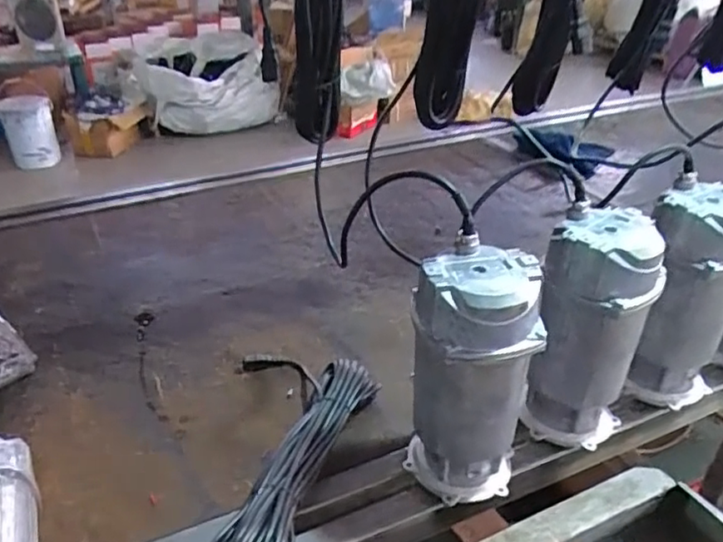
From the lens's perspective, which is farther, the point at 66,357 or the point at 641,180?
the point at 641,180

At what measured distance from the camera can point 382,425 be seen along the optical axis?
85.2cm

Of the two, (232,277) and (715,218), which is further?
(232,277)

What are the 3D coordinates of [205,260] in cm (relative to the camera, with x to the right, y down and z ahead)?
(-33.0, -2.2, 125.6)

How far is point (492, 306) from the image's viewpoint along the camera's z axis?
601 millimetres

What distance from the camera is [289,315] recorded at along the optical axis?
1105 millimetres

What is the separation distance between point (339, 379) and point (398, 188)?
24.25 inches

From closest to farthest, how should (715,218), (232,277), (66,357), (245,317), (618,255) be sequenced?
(618,255), (715,218), (66,357), (245,317), (232,277)

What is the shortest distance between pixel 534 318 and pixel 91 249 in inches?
39.93

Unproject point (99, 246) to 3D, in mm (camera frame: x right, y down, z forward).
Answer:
(-575, -54, 1293)

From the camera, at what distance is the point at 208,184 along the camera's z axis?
1545 mm

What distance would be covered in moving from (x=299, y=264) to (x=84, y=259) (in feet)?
1.573

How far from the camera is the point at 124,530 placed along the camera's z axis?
0.708 metres

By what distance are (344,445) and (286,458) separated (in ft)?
0.374

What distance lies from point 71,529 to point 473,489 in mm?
484

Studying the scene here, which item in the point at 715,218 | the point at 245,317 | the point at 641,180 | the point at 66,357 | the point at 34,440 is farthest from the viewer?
the point at 641,180

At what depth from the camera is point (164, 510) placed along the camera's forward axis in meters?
0.733

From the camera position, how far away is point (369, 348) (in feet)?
3.271

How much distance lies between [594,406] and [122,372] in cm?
69.4

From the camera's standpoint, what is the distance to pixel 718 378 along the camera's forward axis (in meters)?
0.950

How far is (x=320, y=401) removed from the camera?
0.826 m

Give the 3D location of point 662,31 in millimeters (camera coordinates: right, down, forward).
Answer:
(404, -323, 845)

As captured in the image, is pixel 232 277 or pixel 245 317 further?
pixel 232 277
